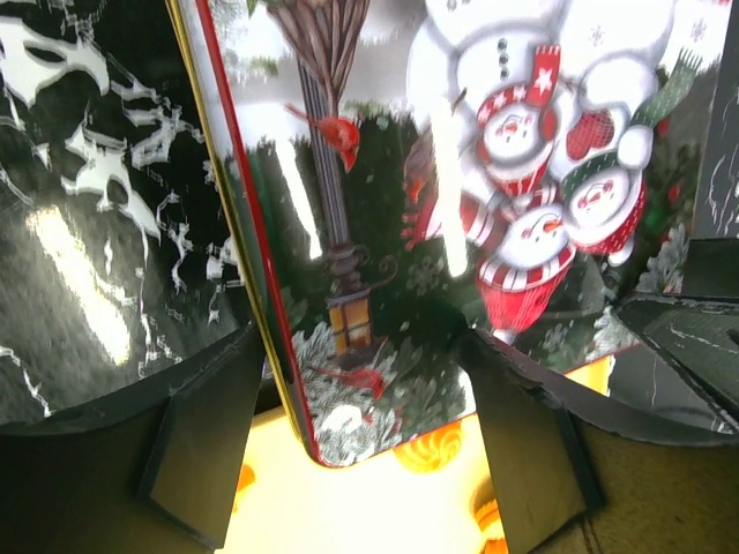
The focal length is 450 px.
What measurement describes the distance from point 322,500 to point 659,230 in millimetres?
199

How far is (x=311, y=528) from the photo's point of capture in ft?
0.771

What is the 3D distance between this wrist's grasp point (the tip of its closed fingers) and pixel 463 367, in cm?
3.5

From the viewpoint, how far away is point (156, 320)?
0.560 feet

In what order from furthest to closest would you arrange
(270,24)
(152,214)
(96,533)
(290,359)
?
1. (152,214)
2. (290,359)
3. (270,24)
4. (96,533)

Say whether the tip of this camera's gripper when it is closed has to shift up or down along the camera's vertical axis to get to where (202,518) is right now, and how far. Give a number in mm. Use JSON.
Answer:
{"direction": "down", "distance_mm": 29}

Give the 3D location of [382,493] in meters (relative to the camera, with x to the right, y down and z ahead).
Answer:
(0.006, 0.117, 0.246)

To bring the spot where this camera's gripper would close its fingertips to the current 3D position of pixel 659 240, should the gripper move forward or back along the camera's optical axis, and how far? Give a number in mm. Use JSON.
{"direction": "forward", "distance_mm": 21}

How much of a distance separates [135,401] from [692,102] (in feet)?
0.609

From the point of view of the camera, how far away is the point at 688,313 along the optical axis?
0.513ft

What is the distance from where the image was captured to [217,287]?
176 mm

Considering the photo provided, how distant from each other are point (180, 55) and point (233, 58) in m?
0.063

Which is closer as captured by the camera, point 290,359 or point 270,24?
point 270,24

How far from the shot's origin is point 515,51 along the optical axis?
120mm

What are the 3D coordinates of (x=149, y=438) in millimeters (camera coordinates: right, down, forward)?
(-33, 24, 67)

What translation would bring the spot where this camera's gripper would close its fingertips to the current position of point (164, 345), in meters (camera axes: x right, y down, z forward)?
(-0.079, 0.006, 0.026)

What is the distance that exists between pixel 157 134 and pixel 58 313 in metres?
0.072

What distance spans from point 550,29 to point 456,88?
0.106 ft

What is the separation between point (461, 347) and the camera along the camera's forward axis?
149mm

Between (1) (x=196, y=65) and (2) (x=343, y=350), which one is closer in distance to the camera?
(1) (x=196, y=65)

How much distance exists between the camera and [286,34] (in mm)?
98

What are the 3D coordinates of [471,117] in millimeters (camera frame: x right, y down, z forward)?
(27, -45, 122)

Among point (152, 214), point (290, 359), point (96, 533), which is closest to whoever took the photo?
point (96, 533)

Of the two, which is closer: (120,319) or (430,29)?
(430,29)

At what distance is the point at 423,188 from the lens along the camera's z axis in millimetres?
124

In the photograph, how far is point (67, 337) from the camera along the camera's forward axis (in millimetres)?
161
